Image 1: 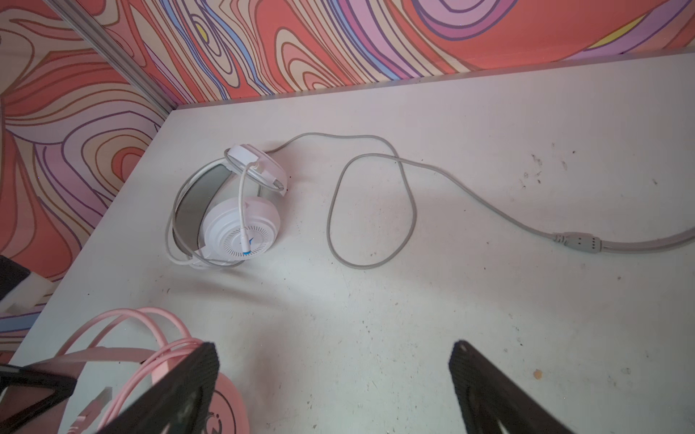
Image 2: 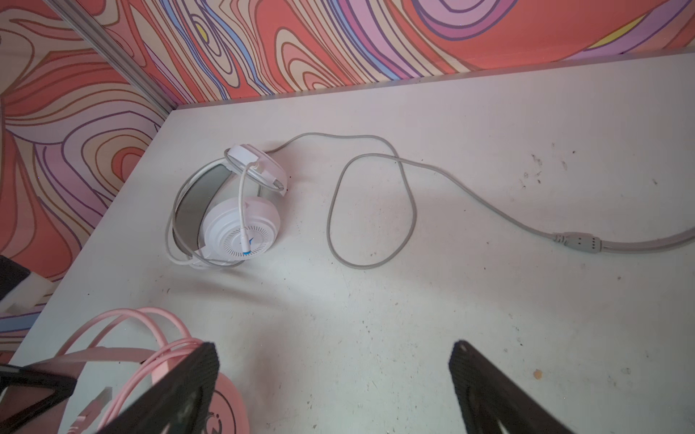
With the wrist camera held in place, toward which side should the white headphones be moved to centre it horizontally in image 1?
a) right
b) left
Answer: a) right
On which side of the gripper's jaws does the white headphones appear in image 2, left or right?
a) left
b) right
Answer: a) left
